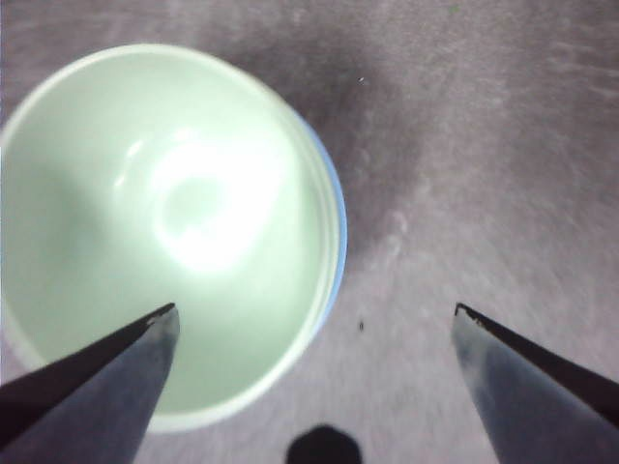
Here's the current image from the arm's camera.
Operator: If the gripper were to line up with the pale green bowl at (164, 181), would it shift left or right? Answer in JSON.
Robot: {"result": "left"}
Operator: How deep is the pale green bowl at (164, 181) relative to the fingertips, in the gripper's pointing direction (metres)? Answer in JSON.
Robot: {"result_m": 0.104}
